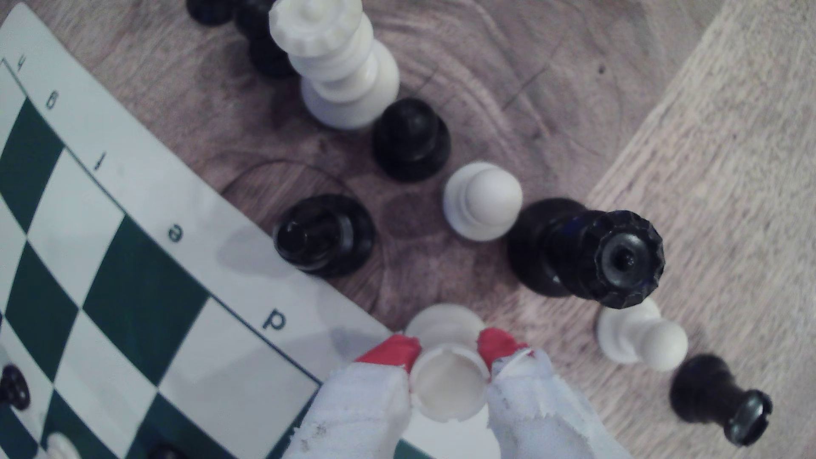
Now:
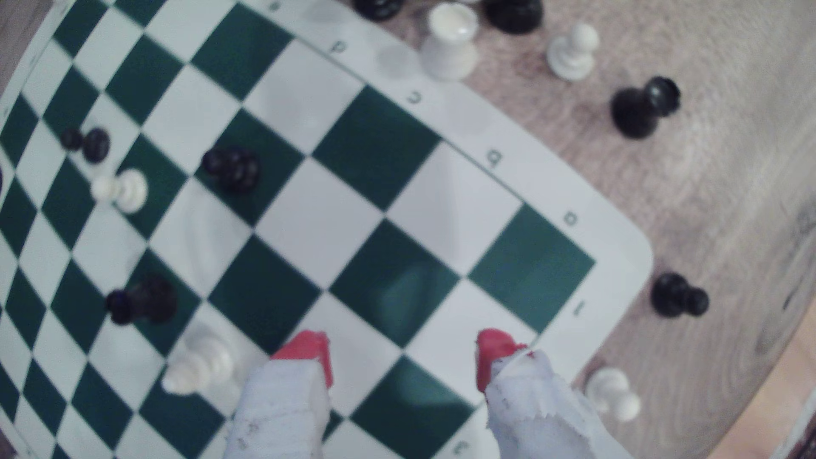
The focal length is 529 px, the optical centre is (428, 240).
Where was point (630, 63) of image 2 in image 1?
[709, 313]
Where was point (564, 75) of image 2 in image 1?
[616, 359]
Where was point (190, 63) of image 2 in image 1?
[83, 311]
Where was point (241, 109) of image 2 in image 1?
[159, 396]
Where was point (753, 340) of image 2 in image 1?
out of view
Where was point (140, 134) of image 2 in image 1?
[55, 391]
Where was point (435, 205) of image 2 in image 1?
out of view
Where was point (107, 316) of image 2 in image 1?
out of view
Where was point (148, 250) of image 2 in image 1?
out of view
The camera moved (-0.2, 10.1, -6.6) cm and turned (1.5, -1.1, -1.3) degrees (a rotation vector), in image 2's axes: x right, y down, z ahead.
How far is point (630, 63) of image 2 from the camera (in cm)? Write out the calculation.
Same point in image 1: (709, 313)
Lens distortion: too large to triangulate
Depth by eye ~ 19.4 cm
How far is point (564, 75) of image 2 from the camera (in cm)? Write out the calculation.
Same point in image 1: (616, 359)
Lens distortion: too large to triangulate
Depth by eye ~ 19.2 cm
